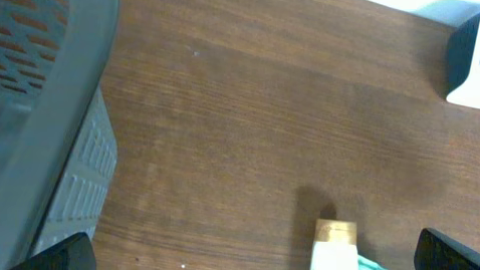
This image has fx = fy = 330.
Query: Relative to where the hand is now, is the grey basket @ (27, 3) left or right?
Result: Left
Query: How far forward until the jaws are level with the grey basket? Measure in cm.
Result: 14.8 cm
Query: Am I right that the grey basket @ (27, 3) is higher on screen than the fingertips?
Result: Yes
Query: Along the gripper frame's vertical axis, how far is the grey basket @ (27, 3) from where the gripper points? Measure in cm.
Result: Up: 5.7 cm
